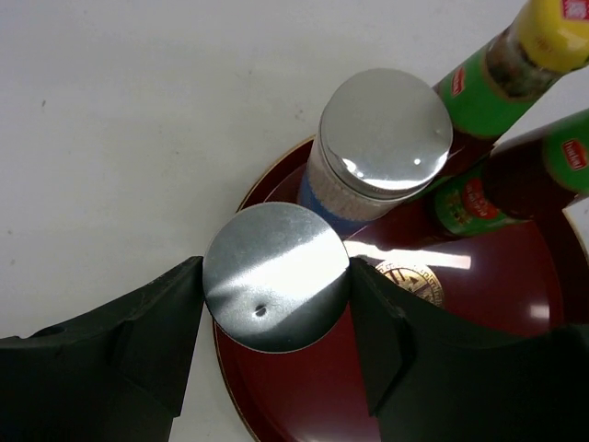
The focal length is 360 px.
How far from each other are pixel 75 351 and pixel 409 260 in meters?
0.275

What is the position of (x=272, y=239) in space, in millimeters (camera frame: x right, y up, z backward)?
(-6, -5, -139)

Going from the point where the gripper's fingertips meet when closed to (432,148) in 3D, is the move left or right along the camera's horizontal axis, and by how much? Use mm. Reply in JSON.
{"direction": "right", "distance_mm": 67}

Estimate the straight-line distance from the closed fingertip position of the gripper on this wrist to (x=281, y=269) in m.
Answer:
0.013

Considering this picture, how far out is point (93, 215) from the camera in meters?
0.291

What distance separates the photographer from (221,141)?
0.308 meters

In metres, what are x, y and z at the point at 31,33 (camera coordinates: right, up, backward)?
(-0.226, 0.170, -0.314)

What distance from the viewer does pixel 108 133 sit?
0.303 meters

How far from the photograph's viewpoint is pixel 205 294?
0.445 feet

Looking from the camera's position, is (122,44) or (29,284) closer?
(29,284)

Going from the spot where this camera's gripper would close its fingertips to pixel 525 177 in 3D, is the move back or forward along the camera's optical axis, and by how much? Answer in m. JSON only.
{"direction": "forward", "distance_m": 0.045}

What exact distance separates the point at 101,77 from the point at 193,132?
9.6 cm

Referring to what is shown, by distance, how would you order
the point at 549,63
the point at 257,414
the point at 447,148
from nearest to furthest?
the point at 549,63 < the point at 447,148 < the point at 257,414

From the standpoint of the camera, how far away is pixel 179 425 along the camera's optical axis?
26.9 centimetres

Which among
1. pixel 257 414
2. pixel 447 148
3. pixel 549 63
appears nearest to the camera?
pixel 549 63

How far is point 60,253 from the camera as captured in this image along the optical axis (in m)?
0.285

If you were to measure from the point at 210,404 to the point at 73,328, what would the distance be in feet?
0.745

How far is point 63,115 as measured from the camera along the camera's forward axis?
0.303 meters

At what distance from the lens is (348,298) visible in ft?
0.453

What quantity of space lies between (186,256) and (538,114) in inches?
13.60

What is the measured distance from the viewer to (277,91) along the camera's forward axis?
1.046 ft

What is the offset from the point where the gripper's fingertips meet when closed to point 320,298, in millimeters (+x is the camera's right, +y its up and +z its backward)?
(17, -11, 14)

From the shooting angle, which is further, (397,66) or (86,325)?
(397,66)

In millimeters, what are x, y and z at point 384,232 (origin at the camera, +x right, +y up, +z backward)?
(81, -5, -301)

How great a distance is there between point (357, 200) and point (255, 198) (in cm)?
12.9

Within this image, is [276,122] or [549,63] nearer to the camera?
[549,63]

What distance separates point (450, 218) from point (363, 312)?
185 mm
